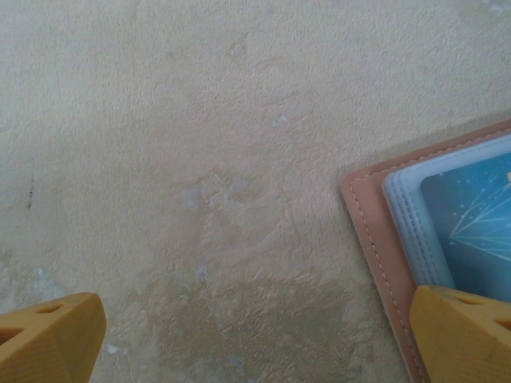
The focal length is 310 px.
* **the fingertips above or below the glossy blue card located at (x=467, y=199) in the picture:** below
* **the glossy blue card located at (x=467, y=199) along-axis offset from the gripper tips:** 1.1 cm
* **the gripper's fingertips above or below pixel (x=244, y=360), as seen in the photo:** above
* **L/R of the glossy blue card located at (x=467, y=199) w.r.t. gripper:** right
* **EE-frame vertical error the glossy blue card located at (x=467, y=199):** 3.0 cm up
